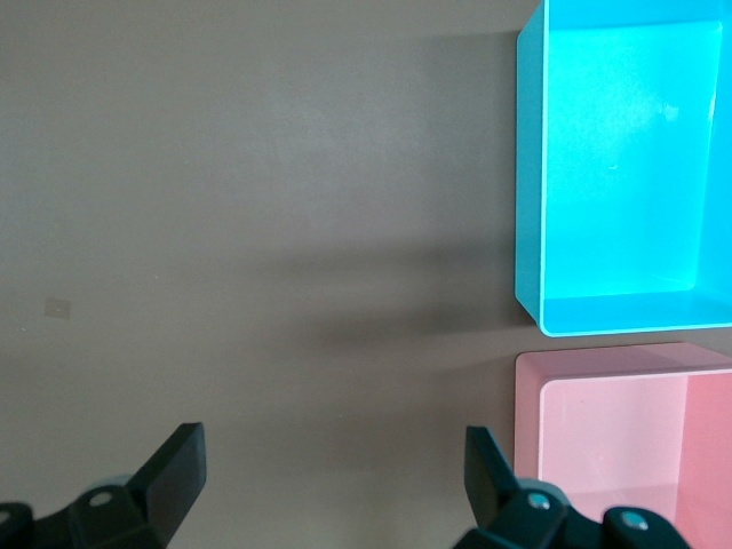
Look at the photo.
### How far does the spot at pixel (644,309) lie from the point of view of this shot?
~50.2 centimeters.

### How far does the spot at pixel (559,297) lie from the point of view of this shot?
~53.5 centimeters.

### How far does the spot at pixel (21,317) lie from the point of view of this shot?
~52.7 centimeters.

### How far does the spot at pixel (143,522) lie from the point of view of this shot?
~10.2 centimeters.

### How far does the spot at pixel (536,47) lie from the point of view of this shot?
~41.2 centimeters.

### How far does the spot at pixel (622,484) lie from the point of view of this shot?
~58.7 centimeters.

